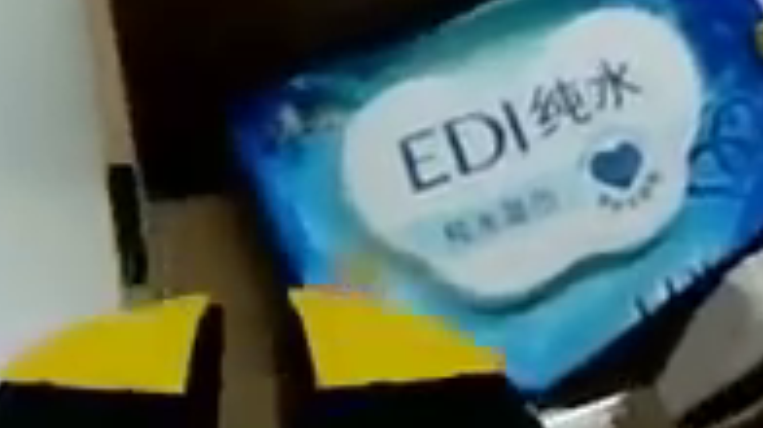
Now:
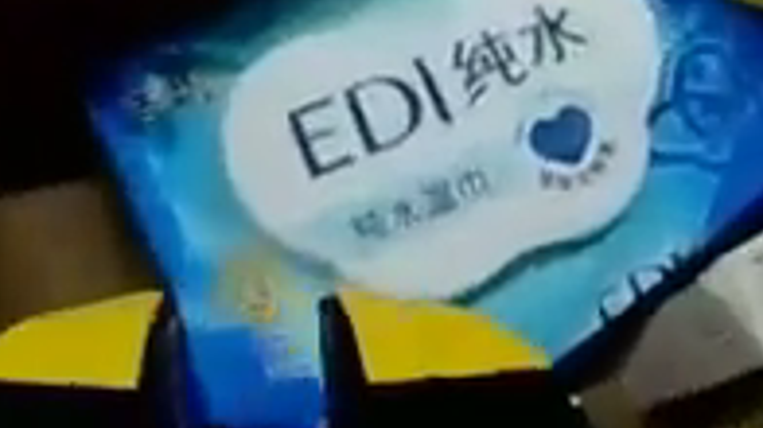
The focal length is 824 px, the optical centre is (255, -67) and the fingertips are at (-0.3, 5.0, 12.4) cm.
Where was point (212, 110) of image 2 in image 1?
[333, 137]
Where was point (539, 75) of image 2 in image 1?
[601, 117]
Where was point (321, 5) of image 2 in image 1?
[428, 54]
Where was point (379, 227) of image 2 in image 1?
[466, 234]
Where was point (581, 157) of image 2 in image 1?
[631, 183]
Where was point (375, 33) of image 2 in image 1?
[470, 78]
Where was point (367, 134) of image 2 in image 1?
[461, 159]
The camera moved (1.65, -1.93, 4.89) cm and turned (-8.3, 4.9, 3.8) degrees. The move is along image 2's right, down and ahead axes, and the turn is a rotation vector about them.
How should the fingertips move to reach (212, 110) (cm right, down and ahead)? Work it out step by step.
Same point in image 1: (333, 137)
Lens distortion: small
With the camera's turn undone = (333, 137) rotated by (8.3, -4.9, -3.8) degrees = (270, 10)
Shift in y = 10 - 110 = -100 px
Pixels from centre = 10 - (-67) = 77 px
Depth = (focal length × move down - pixels from centre × move ahead) / shift = (824 × (-1.93) - 77 × 4.89) / (-100) = (-1590.32 - 376.53) / (-100) = -1966.85 / (-100) = 19.7 cm
Right of the camera = (x - centre x) × depth / focal length = (212 - 255) × 19.7 / 824 = -1.0 cm
Down from the camera = (y - centre y) × depth / focal length = (110 - (-67)) × 19.7 / 824 = 4.2 cm
Offset = (right, down, depth) - fingertips = (-1.0, 4.2, 19.7) - (-0.3, 5.0, 12.4) = (-0.7, -0.8, 7.3) cm
Between the fingers? no
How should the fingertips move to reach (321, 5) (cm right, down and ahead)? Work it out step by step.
Same point in image 1: (428, 54)
Lens distortion: small
With the camera's turn undone = (428, 54) rotated by (8.3, -4.9, -3.8) degrees = (358, -76)
Shift in y = -76 - 5 = -81 px
Pixels from centre = -76 - (-67) = -9 px
Depth = (focal length × move down - pixels from centre × move ahead) / shift = (824 × (-1.93) - (-9) × 4.89) / (-81) = (-1590.32 - (-44.01)) / (-81) = -1546.31 / (-81) = 19.1 cm
Right of the camera = (x - centre x) × depth / focal length = (321 - 255) × 19.1 / 824 = 1.5 cm
Down from the camera = (y - centre y) × depth / focal length = (5 - (-67)) × 19.1 / 824 = 1.7 cm
Offset = (right, down, depth) - fingertips = (1.5, 1.7, 19.1) - (-0.3, 5.0, 12.4) = (1.8, -3.3, 6.7) cm
Between the fingers? no
